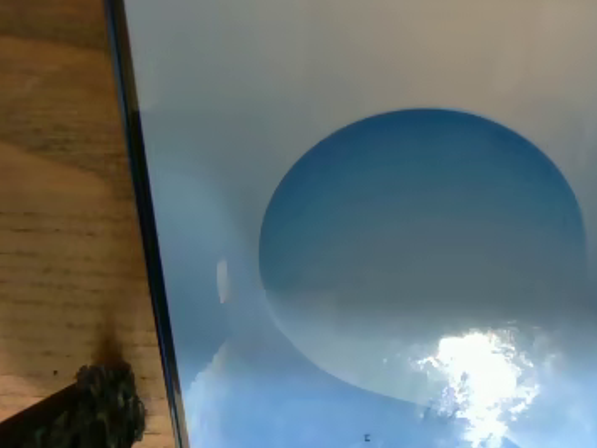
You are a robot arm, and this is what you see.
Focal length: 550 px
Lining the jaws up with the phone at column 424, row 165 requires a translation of 0.7 cm to the right and 4.8 cm up.
